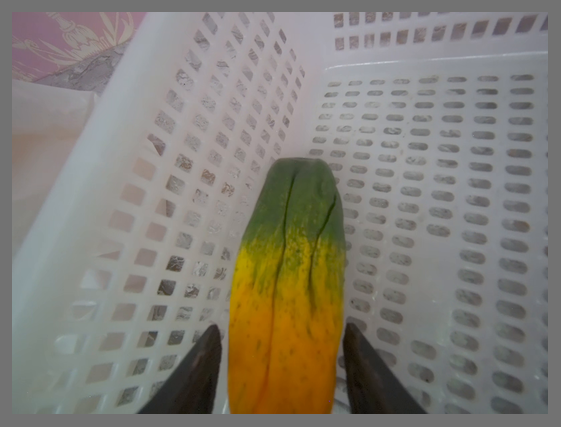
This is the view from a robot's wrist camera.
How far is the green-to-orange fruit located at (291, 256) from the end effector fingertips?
About 1.2 inches.
